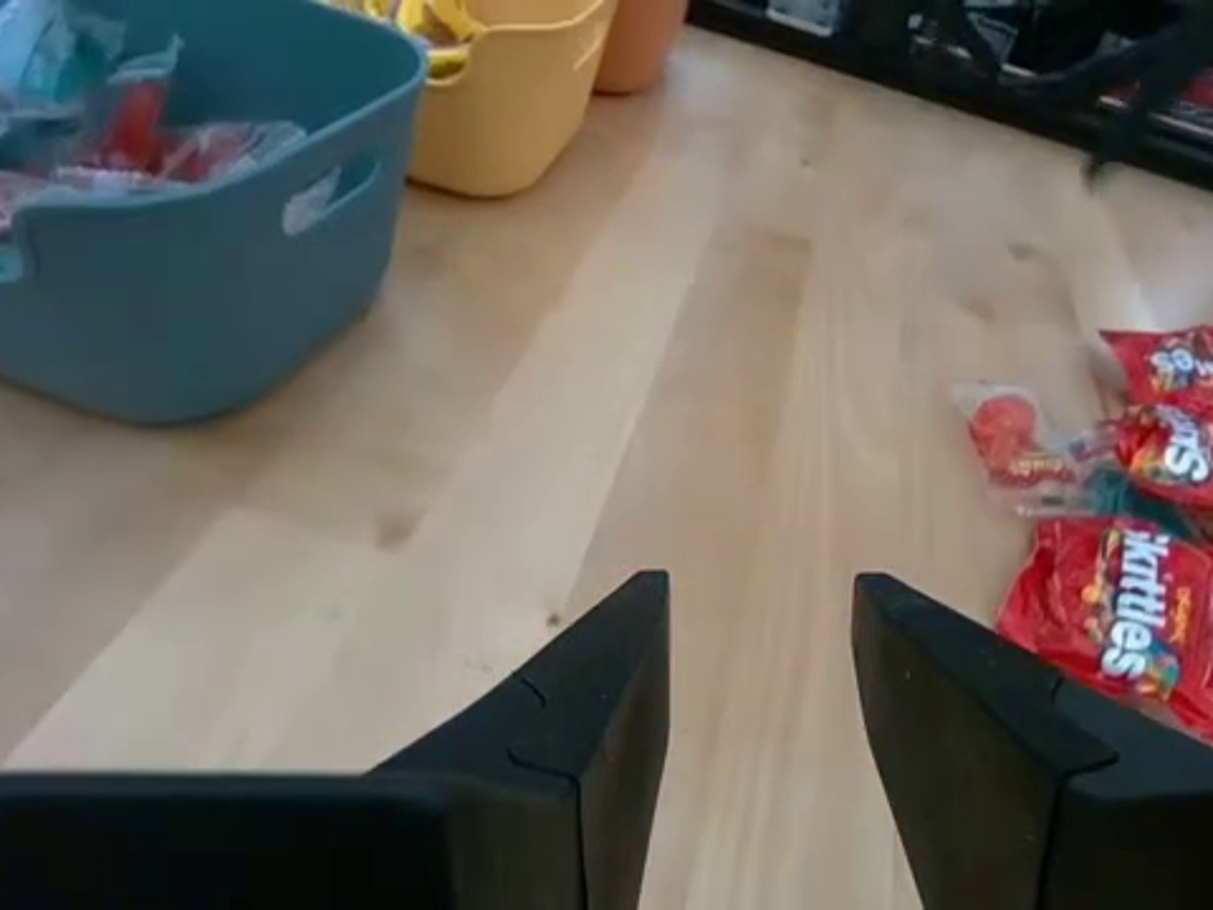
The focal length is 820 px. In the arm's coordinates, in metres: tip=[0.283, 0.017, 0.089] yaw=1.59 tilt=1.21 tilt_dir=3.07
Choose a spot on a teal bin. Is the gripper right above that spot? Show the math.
Teal bin: at (152, 304)
Spot straight below the gripper: (645, 894)
Offset right in the picture ≈ -0.135 m
Offset up in the picture ≈ 0.101 m
Picture right, in the arm's axes = (cos(yaw), sin(yaw)) = (cos(1.59), sin(1.59)) = (-0.019, 1.000)
Picture up, in the arm's axes = (-sin(yaw), cos(yaw)) = (-1.000, -0.019)
Move = offset right * picture right + offset up * picture up = -0.135 * (-0.019, 1.000) + 0.101 * (-1.000, -0.019) = (-0.098, -0.137) m
Target = tip + move = (0.283, 0.017) + (-0.098, -0.137) = (0.185, -0.120) m
Length of the move = sqrt((-0.098)^2 + (-0.137)^2) = 0.168 m
Lined up (within 0.02 m)? 0.168 >= 0.02, so no
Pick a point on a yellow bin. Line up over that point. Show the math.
Yellow bin: at (501, 112)
Spot straight below the gripper: (645, 894)
Offset right in the picture ≈ -0.085 m
Offset up in the picture ≈ 0.272 m
Picture right, in the arm's axes = (cos(yaw), sin(yaw)) = (cos(1.59), sin(1.59)) = (-0.019, 1.000)
Picture up, in the arm's axes = (-sin(yaw), cos(yaw)) = (-1.000, -0.019)
Move = offset right * picture right + offset up * picture up = -0.085 * (-0.019, 1.000) + 0.272 * (-1.000, -0.019) = (-0.270, -0.090) m
Target = tip + move = (0.283, 0.017) + (-0.270, -0.090) = (0.013, -0.073) m
Length of the move = sqrt((-0.270)^2 + (-0.090)^2) = 0.285 m
Lined up to begin with (within 0.02 m)? 0.285 >= 0.02, so no
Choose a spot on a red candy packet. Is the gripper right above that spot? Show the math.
Red candy packet: at (1130, 607)
Spot straight below the gripper: (645, 894)
Offset right in the picture ≈ 0.135 m
Offset up in the picture ≈ 0.081 m
Picture right, in the arm's axes = (cos(yaw), sin(yaw)) = (cos(1.59), sin(1.59)) = (-0.019, 1.000)
Picture up, in the arm's axes = (-sin(yaw), cos(yaw)) = (-1.000, -0.019)
Move = offset right * picture right + offset up * picture up = 0.135 * (-0.019, 1.000) + 0.081 * (-1.000, -0.019) = (-0.084, 0.133) m
Target = tip + move = (0.283, 0.017) + (-0.084, 0.133) = (0.199, 0.150) m
Length of the move = sqrt((-0.084)^2 + 0.133^2) = 0.157 m
Lined up (within 0.02 m)? 0.157 >= 0.02, so no
